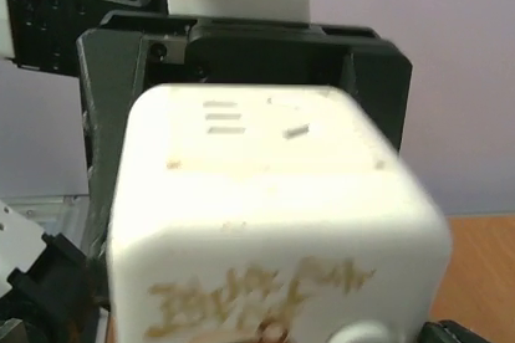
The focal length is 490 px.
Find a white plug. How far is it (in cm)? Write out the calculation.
Pixel: (279, 249)
Endpoints: (108, 259), (448, 259)
Size in the image = 448 - 108 = 340 px
Real size ≈ 5.5 cm
Distance = focal length · real size / size in the image = 490 · 5.5 / 340 = 7.9 cm
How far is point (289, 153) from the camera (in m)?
0.091
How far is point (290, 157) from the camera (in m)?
0.089
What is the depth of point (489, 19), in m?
0.631
